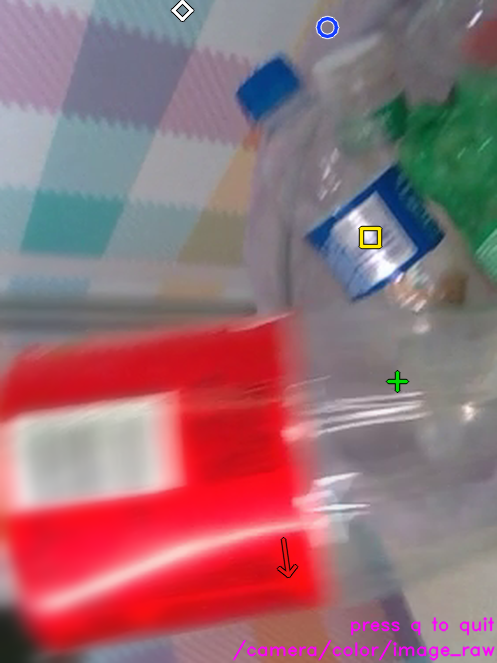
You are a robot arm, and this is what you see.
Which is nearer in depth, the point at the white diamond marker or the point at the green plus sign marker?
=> Measured from the camera, the closer of the point at the white diamond marker and the point at the green plus sign marker is the point at the green plus sign marker.
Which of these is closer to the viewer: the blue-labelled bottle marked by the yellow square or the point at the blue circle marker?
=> Looking at the blue-labelled bottle marked by the yellow square and the point at the blue circle marker, the camera sits closer to the blue-labelled bottle marked by the yellow square.
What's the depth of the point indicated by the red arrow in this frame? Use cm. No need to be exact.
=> From the lens, the point indicated by the red arrow is about 14 centimeters away.
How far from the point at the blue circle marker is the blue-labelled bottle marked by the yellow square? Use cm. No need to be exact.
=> The segment joining the blue-labelled bottle marked by the yellow square and the point at the blue circle marker has a length of 15 centimeters.
